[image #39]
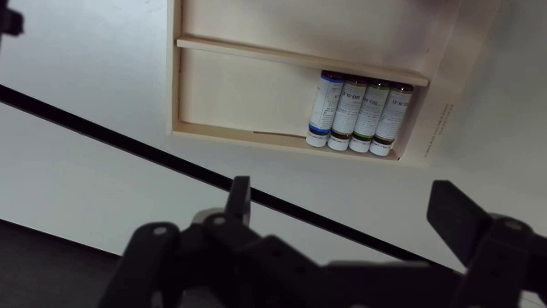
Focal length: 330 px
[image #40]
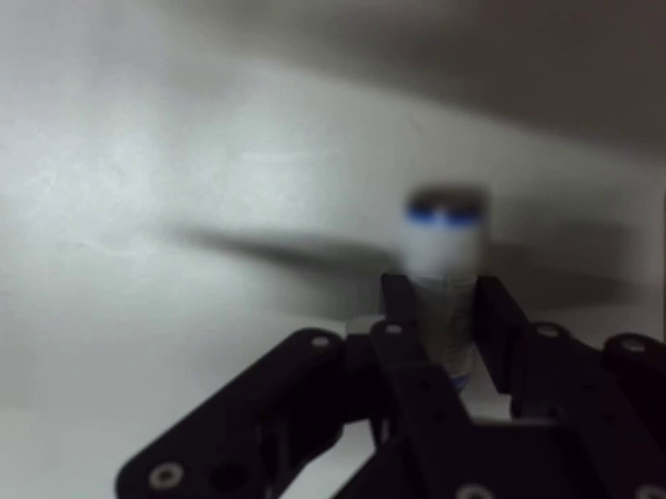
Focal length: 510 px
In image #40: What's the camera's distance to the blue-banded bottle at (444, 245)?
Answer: That's 15.9 cm.
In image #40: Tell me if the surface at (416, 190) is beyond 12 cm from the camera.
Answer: Yes
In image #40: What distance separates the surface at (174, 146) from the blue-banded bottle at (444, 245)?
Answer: About 9.3 cm apart.
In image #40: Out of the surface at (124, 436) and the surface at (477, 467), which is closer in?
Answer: The surface at (477, 467), I think.
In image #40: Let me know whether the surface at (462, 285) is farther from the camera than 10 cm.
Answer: Yes
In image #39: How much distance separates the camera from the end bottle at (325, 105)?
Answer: Estimated at 33.2 cm.
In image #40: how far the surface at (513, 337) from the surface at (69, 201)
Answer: It's about 14.6 cm.
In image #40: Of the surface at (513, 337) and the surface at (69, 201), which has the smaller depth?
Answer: The surface at (513, 337) is nearer the lens.
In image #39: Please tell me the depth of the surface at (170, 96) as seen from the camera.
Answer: Somewhere near 31.7 cm.
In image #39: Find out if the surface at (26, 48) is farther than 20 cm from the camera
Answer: Yes
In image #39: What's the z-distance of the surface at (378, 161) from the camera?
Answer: I'd say 36.6 cm.
